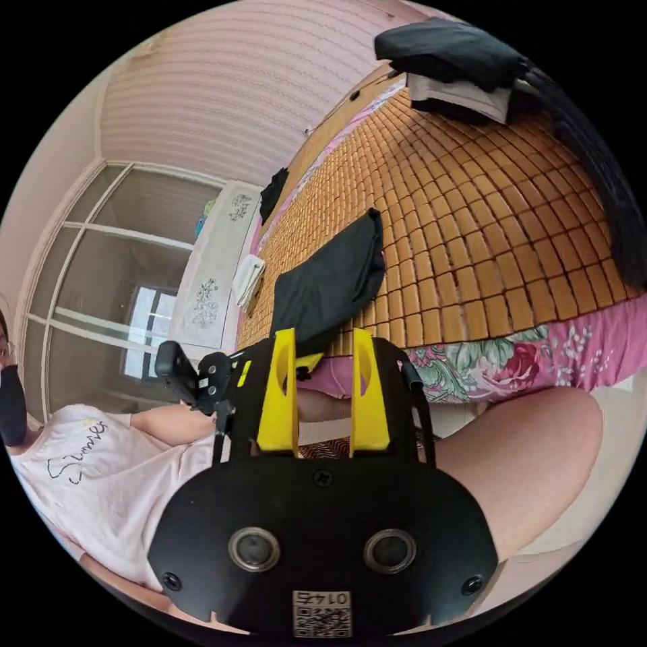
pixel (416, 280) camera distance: 215 mm
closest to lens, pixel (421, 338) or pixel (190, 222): pixel (421, 338)
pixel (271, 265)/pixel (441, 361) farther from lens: pixel (271, 265)
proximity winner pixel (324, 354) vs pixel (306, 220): pixel (324, 354)
